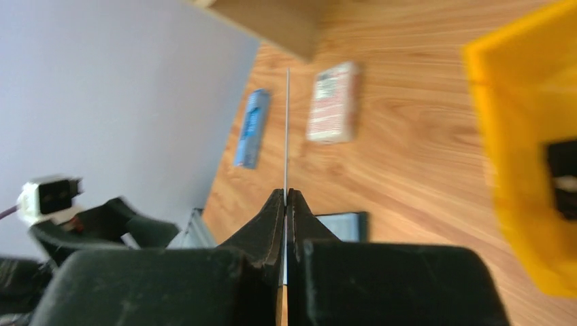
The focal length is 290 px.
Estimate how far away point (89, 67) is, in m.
0.616
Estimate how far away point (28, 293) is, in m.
0.341
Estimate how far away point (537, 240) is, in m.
0.187
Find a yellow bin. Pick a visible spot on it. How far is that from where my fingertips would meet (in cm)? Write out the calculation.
Where the fingertips would meet: at (273, 196), depth ≈ 14.9 cm
Yellow bin: at (522, 59), depth ≈ 21.9 cm
Ahead = object depth − fingertip depth = 21.9 − 14.9 = 7.0 cm
Right of the fingertips ≈ 18.5 cm
Down from the fingertips ≈ -9.5 cm
Total distance = √(ahead² + right² + down²) = √(7.0² + 18.5² + (-9.5)²) = 21.9 cm
